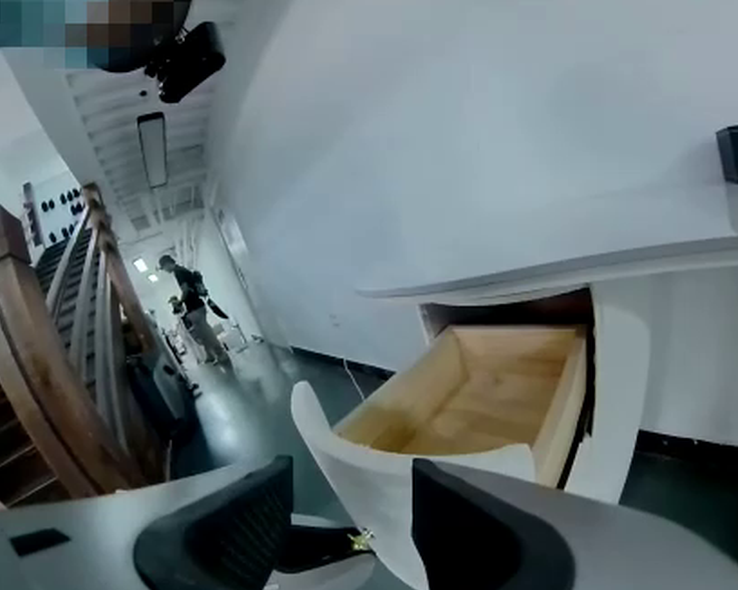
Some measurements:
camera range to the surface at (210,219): 3406 mm
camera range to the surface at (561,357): 292 mm
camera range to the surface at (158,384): 1467 mm
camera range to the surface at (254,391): 2123 mm
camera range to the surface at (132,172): 2240 mm
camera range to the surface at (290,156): 1435 mm
